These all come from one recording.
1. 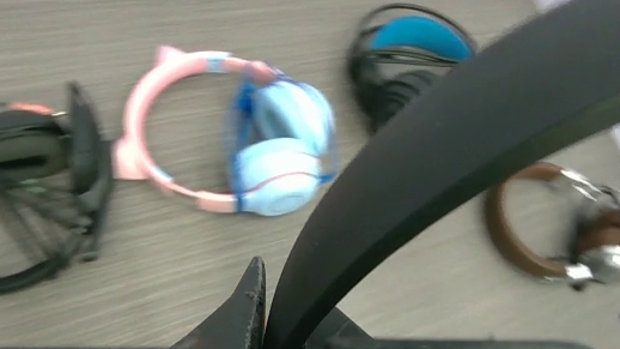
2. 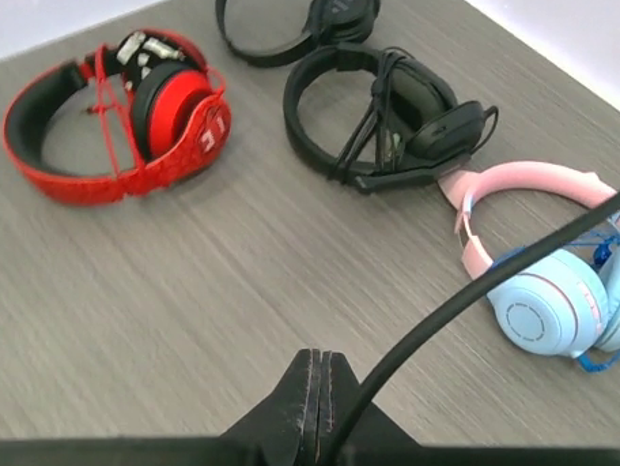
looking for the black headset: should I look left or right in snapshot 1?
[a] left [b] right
[a] left
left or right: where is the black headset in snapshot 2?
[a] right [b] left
[a] right
